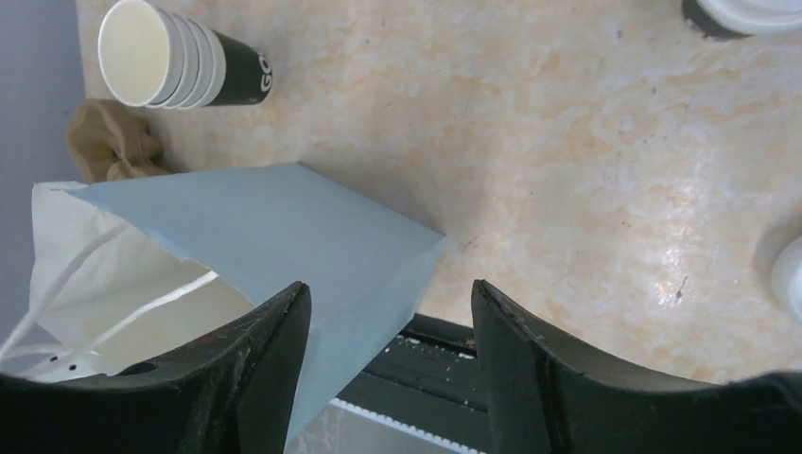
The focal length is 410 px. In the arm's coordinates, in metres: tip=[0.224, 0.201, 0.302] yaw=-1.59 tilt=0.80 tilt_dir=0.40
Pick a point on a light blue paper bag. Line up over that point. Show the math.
Light blue paper bag: at (266, 222)
Spot straight below the gripper: (508, 210)
Error right in the image ≈ -0.148 m
Error up in the image ≈ 0.002 m
Image right, in the arm's axes = (cos(yaw), sin(yaw)) = (cos(-1.59), sin(-1.59)) = (-0.019, -1.000)
Image up, in the arm's axes = (-sin(yaw), cos(yaw)) = (1.000, -0.019)
Move = error right × image right + error up × image up = -0.148 × (-0.019, -1.000) + 0.002 × (1.000, -0.019) = (0.005, 0.148) m
Target = tip + move = (0.224, 0.201) + (0.005, 0.148) = (0.229, 0.349) m
Length of the move = √(0.005² + 0.148²) = 0.148 m
Lined up before moving (within 0.02 m)? 0.148 ≥ 0.02, so no
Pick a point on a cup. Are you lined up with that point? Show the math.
Cup: at (140, 49)
Spot straight below the gripper: (508, 210)
Error right in the image ≈ -0.294 m
Error up in the image ≈ 0.143 m
Image right, in the arm's axes = (cos(yaw), sin(yaw)) = (cos(-1.59), sin(-1.59)) = (-0.019, -1.000)
Image up, in the arm's axes = (-sin(yaw), cos(yaw)) = (1.000, -0.019)
Move = error right × image right + error up × image up = -0.294 × (-0.019, -1.000) + 0.143 × (1.000, -0.019) = (0.149, 0.291) m
Target = tip + move = (0.224, 0.201) + (0.149, 0.291) = (0.373, 0.492) m
Length of the move = √(0.149² + 0.291²) = 0.327 m
Lined up (within 0.02 m)? 0.327 ≥ 0.02, so no
